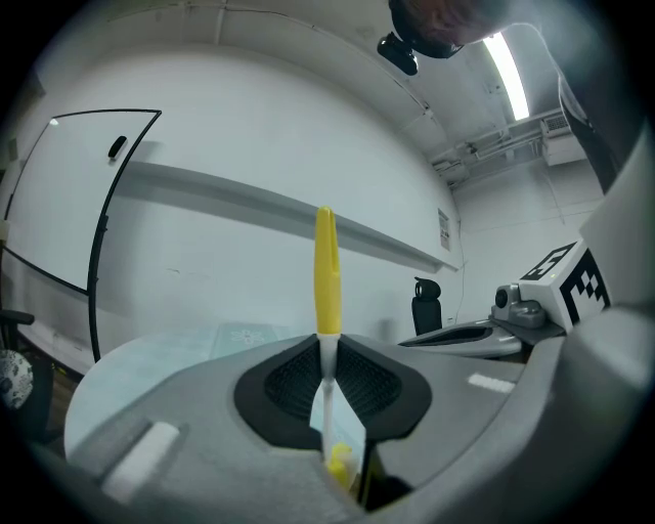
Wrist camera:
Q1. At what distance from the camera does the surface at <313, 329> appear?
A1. 1.05 meters.

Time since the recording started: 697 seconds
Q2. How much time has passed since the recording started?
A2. 697 seconds have passed since the recording started.

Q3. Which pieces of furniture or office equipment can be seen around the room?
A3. Whiteboard, table, chairs

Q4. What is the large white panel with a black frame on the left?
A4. A whiteboard

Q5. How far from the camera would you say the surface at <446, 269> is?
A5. 2.26 meters.

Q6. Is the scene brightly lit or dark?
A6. Brightly lit

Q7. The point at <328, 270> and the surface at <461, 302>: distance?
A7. 3.36 meters.

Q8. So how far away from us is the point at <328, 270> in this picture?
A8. 0.09 meters.

